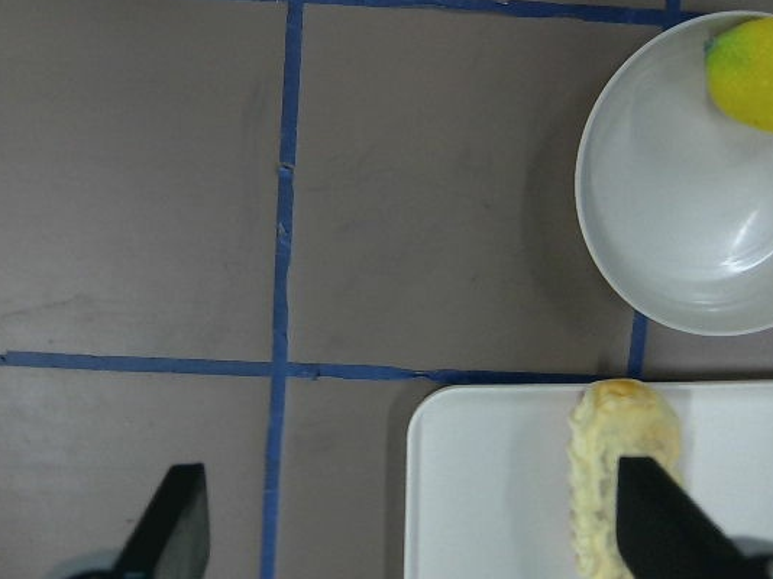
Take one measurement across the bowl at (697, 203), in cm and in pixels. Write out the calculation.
True span ≈ 19.4 cm
Edges: (696, 18), (696, 333)
Apparent span = 333 - 18 = 315 px
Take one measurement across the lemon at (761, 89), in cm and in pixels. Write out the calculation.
True span ≈ 6.2 cm
Edges: (761, 19), (761, 128)
Apparent span = 128 - 19 = 109 px
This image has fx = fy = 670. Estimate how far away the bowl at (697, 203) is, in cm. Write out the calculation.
Depth = focal length * true span / apparent span = 670 * 19.4 / 315 = 41.3 cm
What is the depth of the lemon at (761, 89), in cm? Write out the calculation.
Depth = focal length * true span / apparent span = 670 * 6.2 / 109 = 38.1 cm
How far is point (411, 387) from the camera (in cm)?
44.8
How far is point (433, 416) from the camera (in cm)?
44.9
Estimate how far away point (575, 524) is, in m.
0.43
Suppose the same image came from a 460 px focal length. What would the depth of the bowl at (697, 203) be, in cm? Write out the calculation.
Depth = focal length * true span / apparent span = 460 * 19.4 / 315 = 28.3 cm
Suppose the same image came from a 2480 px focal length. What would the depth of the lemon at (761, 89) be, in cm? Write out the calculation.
Depth = focal length * true span / apparent span = 2480 * 6.2 / 109 = 141.1 cm
